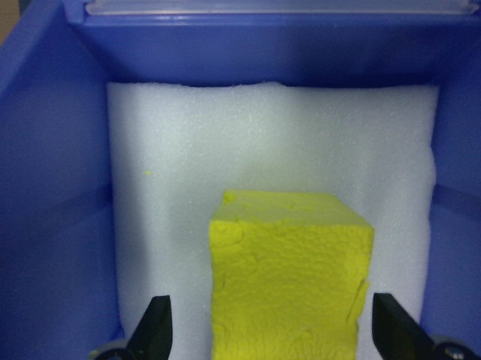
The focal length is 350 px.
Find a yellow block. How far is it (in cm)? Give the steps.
Position in the image: (289, 278)
Edge pixels: (213, 275), (367, 275)
Size in the image = 367 − 213 = 154 px
Real size ≈ 6.1 cm
Distance = focal length × real size ÷ size in the image = 350 × 6.1 ÷ 154 = 13.9 cm
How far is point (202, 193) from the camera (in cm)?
19.6
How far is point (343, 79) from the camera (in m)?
0.185
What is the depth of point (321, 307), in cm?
14.0
